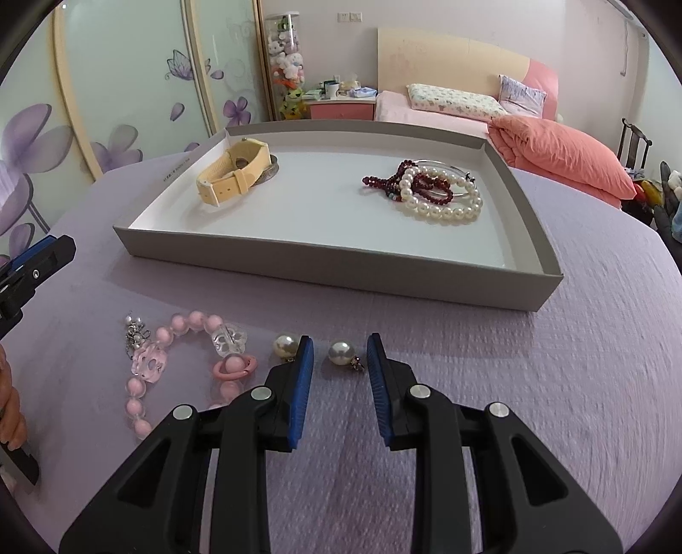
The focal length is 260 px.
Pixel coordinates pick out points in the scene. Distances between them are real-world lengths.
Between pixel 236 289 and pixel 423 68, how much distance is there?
2.03 metres

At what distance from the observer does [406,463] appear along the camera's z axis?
0.09 metres

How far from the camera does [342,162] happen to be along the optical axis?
0.821ft

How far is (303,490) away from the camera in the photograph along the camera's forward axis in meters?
0.08

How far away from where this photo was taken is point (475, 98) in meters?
1.29

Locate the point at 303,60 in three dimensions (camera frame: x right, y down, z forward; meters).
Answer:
(-0.284, -1.650, 1.484)

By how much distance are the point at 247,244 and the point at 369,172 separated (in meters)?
0.15

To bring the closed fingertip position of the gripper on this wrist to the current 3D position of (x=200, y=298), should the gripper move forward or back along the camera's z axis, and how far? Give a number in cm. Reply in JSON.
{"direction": "forward", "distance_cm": 2.2}

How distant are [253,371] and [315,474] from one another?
0.06 m

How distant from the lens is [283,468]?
91mm

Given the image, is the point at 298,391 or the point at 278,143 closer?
the point at 298,391

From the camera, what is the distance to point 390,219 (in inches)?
7.43

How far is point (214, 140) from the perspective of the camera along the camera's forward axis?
0.27 metres

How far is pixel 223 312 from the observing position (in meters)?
0.14

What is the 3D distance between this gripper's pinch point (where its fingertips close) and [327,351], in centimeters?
0.8

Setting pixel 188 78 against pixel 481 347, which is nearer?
pixel 481 347

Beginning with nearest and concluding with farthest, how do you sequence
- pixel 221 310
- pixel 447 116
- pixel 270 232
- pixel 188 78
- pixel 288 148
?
pixel 221 310, pixel 270 232, pixel 288 148, pixel 188 78, pixel 447 116

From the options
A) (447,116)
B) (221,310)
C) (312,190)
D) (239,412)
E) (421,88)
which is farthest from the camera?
(421,88)

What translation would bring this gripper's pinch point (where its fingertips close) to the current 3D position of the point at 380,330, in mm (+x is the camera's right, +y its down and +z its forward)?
(19, -8, 5)

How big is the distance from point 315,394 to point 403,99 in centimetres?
183.6

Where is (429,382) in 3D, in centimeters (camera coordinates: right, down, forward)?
(4.3, 5.1, 11.4)

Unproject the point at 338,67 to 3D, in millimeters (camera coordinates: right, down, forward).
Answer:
(-15, -1571, 1513)

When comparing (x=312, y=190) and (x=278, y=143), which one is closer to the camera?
(x=312, y=190)

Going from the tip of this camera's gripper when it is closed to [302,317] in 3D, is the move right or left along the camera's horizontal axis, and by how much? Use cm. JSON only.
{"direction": "left", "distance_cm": 2.2}

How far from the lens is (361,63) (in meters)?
1.46

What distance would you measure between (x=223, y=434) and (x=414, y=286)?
0.11 metres

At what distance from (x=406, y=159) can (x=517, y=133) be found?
3.177 feet
